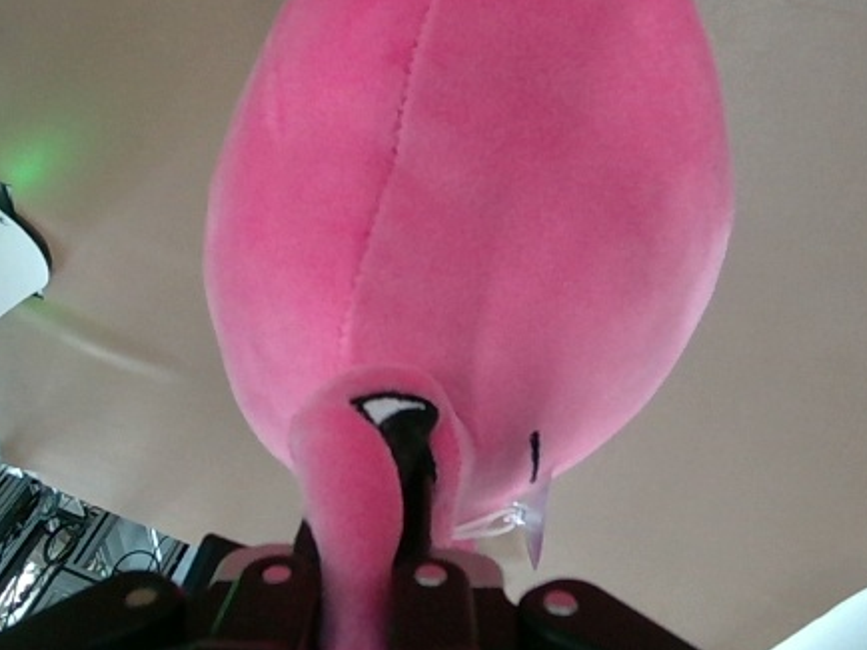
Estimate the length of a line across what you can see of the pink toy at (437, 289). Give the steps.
Actual size ≈ 11.5 cm
Endpoints: (234, 121), (613, 435)
Size in pixels = √((613 − 234)² + (435 − 121)²) = 492 px
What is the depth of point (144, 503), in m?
1.273
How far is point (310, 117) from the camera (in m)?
0.165
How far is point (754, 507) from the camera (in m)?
0.762
